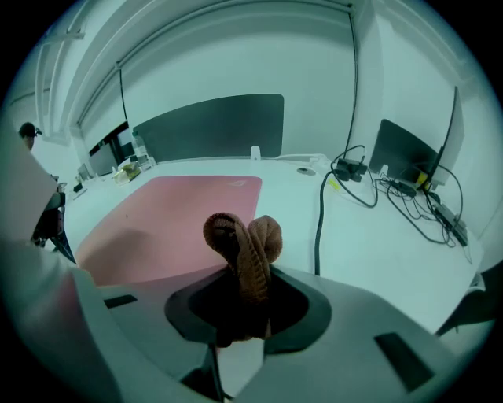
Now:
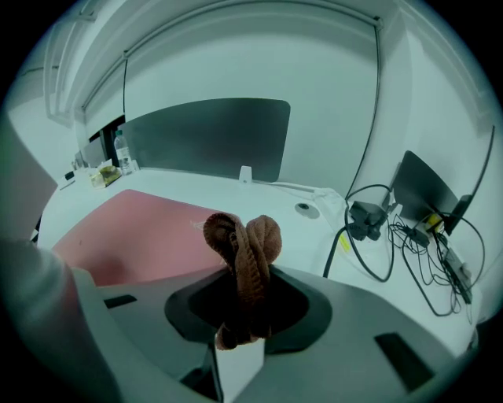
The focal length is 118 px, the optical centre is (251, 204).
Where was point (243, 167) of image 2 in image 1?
[252, 147]
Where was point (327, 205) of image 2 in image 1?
[320, 166]
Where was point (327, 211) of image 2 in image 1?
[321, 169]
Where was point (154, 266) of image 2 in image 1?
[207, 211]
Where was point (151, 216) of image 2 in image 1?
[189, 188]
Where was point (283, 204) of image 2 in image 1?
[287, 171]
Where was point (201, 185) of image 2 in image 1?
[220, 166]
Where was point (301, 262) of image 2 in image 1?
[306, 196]
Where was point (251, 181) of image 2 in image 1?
[260, 158]
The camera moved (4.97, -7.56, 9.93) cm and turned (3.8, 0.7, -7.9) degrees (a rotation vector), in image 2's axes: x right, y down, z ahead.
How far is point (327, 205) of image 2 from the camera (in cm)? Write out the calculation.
In image 1: (320, 166)
Lens distortion: too large to triangulate
Depth by eye ≈ 27.0 cm
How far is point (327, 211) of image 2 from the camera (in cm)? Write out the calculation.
In image 1: (321, 169)
Lens distortion: too large to triangulate
Depth by eye ≈ 26.7 cm
